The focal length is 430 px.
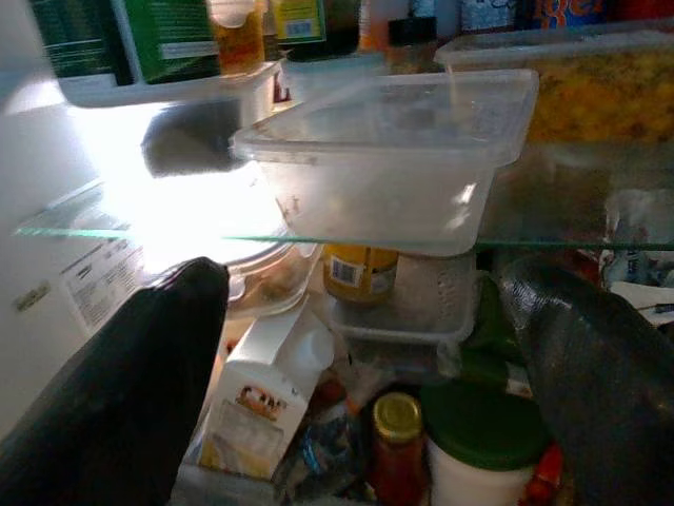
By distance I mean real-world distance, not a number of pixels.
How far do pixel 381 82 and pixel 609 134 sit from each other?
14.9cm

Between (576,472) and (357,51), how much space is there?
0.305m

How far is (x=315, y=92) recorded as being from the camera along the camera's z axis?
1.015ft

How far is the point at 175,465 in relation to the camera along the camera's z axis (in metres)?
0.072

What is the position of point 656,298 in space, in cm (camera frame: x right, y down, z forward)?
(18.8, 3.1, 24.3)

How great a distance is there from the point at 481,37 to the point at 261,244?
226 mm

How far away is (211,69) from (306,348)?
0.183 metres

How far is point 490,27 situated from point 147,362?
37.7 centimetres

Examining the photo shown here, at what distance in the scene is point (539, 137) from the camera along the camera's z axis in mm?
278

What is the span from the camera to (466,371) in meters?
0.287

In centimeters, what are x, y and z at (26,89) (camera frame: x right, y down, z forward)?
(-17.8, -9.0, 24.4)

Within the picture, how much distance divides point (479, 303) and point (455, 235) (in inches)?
7.08

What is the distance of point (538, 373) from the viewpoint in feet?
0.274

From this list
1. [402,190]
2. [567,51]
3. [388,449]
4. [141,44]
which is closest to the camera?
[402,190]

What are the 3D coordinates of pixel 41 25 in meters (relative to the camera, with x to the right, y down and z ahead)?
(-0.136, -0.102, 0.197)

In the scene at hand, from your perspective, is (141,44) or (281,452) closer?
(141,44)

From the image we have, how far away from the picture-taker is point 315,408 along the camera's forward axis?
336 mm

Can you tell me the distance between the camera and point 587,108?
10.12 inches

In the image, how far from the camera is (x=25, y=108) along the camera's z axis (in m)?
0.245

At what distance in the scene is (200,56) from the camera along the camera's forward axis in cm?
21.7

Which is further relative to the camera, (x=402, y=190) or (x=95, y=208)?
(x=95, y=208)

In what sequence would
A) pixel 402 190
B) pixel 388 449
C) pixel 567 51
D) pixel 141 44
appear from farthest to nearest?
pixel 388 449 > pixel 567 51 > pixel 141 44 > pixel 402 190

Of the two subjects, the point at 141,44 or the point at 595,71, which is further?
the point at 595,71
